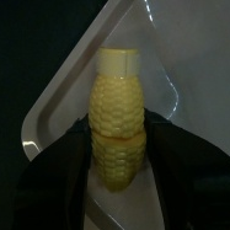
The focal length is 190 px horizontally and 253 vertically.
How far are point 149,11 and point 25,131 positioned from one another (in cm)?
10.5

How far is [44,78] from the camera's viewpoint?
131 mm

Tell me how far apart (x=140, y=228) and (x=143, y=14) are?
0.117 meters

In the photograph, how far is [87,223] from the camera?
14.4 cm

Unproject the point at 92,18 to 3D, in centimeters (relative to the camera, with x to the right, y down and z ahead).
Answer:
(-1.5, -4.9, 12.8)

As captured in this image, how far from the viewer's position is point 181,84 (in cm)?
13.8

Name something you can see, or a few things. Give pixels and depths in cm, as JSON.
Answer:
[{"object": "corn", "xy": [117, 120], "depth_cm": 10.4}, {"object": "pale tray", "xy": [191, 55], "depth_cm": 13.6}]

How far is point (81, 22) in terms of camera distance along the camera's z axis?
0.422ft

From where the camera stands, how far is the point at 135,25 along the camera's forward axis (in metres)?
0.130

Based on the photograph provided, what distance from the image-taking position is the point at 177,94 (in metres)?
0.138

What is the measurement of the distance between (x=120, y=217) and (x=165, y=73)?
85 millimetres

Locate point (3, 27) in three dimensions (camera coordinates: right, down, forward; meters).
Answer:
(-0.076, -0.044, 0.125)

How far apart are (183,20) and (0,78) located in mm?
131

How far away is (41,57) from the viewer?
12.9cm

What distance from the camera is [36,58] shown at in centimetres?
12.9
